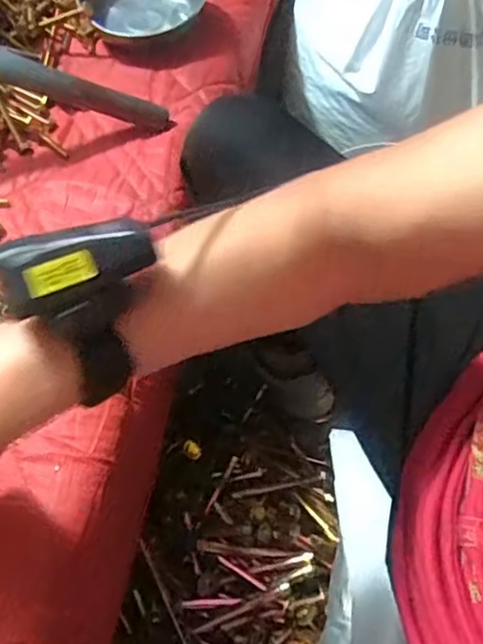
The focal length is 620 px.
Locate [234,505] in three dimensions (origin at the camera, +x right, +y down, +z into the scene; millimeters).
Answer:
(-9, 188, 675)

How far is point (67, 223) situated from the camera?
1.714 ft

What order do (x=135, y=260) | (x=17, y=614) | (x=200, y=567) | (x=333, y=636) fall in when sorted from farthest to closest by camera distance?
(x=200, y=567) > (x=333, y=636) > (x=17, y=614) > (x=135, y=260)

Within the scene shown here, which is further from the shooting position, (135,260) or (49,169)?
(49,169)

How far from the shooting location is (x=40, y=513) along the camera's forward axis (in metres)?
0.388

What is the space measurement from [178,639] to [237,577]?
0.075 metres

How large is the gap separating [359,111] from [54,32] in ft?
1.273

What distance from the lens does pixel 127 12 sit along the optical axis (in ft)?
2.200

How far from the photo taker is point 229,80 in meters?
0.651

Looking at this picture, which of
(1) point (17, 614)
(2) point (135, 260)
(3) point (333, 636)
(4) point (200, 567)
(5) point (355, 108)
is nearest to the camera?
(2) point (135, 260)

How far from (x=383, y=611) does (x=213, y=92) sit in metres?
0.473

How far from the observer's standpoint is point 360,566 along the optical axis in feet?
1.660

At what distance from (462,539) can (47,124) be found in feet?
1.583

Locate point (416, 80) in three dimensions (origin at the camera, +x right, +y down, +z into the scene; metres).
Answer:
(0.216, -0.301, 0.759)

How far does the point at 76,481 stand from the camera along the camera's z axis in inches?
15.86

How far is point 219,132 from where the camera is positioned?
507 millimetres

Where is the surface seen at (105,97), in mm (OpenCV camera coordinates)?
(-123, -203, 534)

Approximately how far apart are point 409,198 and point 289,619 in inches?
17.64

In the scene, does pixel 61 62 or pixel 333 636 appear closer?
pixel 333 636

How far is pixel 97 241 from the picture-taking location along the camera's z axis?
0.260 meters

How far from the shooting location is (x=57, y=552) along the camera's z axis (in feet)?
1.251

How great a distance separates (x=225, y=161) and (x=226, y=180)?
2.0 centimetres
